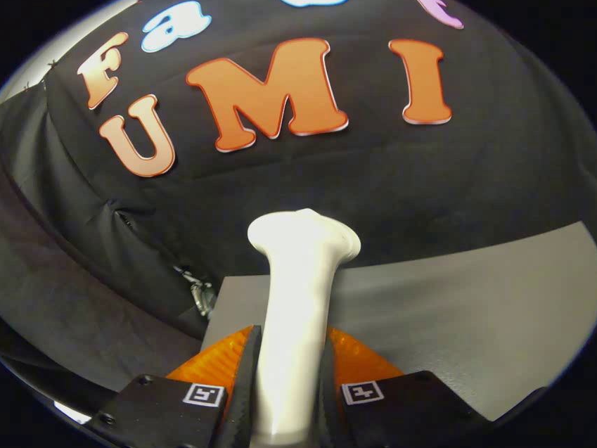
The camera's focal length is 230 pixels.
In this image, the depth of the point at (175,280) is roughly 98.4 centimetres.
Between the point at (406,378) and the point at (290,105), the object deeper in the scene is the point at (290,105).
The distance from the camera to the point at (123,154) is 68.0 centimetres.
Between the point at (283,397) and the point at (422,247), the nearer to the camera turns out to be the point at (283,397).
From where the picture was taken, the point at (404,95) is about 51.4 centimetres away.
